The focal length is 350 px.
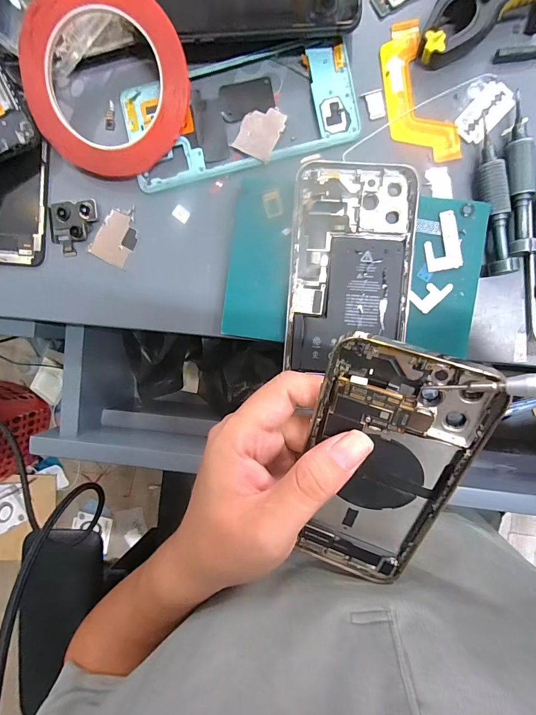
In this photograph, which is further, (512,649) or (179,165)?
(179,165)

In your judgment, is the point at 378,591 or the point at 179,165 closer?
the point at 378,591

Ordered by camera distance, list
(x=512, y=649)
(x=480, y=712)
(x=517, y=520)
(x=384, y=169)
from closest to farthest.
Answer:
(x=480, y=712), (x=512, y=649), (x=384, y=169), (x=517, y=520)

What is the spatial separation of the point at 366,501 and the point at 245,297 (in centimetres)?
15.0

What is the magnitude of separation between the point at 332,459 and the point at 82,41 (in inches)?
12.96

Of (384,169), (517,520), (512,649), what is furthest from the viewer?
(517,520)

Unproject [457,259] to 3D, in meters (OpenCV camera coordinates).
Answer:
(0.123, -0.064, 0.229)

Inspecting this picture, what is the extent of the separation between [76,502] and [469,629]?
109.9cm

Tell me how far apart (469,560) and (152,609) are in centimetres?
21.5

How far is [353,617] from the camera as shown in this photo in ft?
0.65

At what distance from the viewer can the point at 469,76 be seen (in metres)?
0.24

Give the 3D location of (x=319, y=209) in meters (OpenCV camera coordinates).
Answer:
(0.034, -0.097, 0.232)

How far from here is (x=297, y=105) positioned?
9.81 inches

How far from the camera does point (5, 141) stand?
0.25 metres

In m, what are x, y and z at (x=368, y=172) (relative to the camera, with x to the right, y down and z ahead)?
(0.065, -0.120, 0.230)

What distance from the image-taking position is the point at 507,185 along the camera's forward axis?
9.15 inches

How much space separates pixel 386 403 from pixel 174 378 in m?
0.24

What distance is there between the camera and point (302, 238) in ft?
0.77

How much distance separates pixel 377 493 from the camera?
0.664 feet

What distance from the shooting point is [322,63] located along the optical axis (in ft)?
0.80

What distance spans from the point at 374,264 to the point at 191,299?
13.3 cm

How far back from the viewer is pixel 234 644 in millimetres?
197
